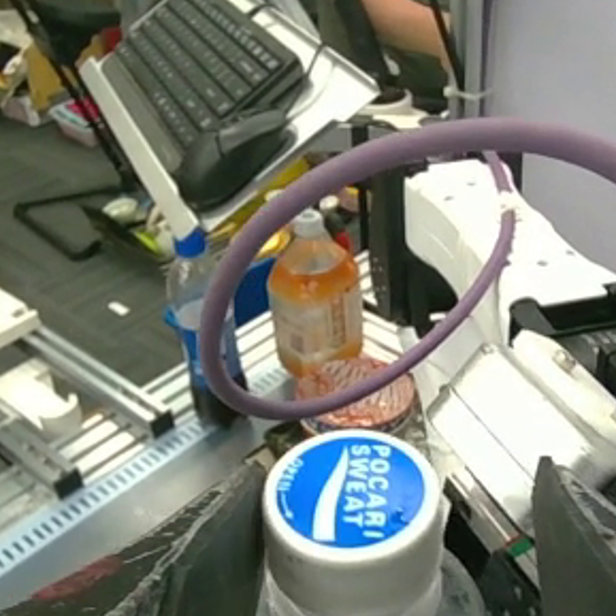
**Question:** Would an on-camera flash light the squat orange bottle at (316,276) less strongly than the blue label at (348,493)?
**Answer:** Yes.

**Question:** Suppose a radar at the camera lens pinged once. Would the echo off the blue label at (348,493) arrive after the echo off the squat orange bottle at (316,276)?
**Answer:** No.

